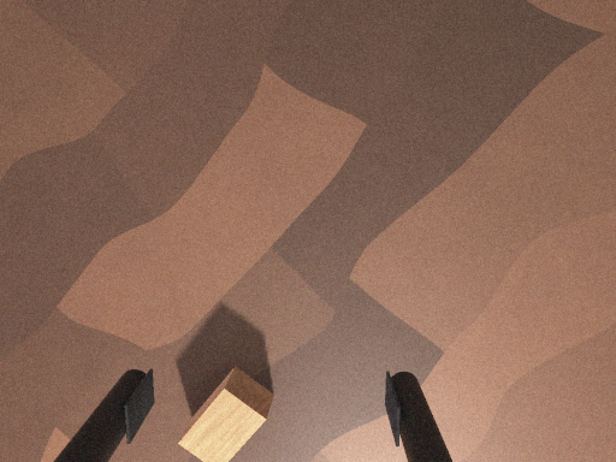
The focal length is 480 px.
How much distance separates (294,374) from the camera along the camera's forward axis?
0.243 metres

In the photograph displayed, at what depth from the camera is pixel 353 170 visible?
0.699ft

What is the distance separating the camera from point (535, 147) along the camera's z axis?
0.202 meters

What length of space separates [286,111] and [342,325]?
0.104m

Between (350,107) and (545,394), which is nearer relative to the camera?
(350,107)

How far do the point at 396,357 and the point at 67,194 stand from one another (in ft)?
0.580

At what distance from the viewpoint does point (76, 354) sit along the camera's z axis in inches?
10.04

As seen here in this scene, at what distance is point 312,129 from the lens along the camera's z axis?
21.0 cm

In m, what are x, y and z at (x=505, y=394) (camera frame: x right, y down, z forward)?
(0.095, 0.079, 0.233)

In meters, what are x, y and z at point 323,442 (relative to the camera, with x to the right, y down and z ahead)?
(0.008, 0.110, 0.252)

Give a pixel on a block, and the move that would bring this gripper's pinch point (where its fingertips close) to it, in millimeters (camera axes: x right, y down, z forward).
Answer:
[227,418], offset (-27, 44, 89)

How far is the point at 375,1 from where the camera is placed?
0.638ft

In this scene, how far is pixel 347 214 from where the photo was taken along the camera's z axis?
219mm

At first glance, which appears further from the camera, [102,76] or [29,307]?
[29,307]

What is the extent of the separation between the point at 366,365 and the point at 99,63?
0.186 meters

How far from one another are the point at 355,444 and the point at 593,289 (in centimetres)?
13.7

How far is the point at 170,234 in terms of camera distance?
231mm

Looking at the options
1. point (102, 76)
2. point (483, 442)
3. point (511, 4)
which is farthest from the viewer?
point (483, 442)
